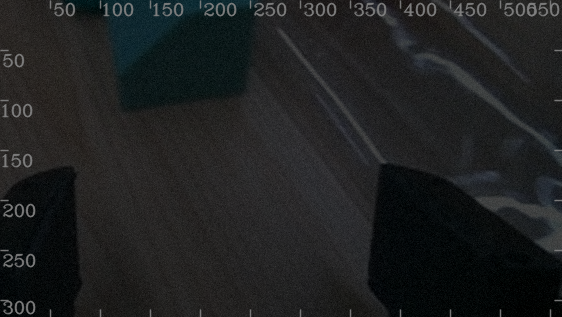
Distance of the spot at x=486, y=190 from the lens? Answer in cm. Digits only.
13.5

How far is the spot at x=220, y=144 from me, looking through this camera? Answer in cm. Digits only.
13.1

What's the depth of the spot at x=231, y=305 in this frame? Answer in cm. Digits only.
11.0

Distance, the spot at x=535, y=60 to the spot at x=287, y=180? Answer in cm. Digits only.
7.9

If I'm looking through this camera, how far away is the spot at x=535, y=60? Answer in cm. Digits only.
16.1

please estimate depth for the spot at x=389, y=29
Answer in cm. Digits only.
16.0

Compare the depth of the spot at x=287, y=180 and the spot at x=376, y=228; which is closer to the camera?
spot at x=376, y=228

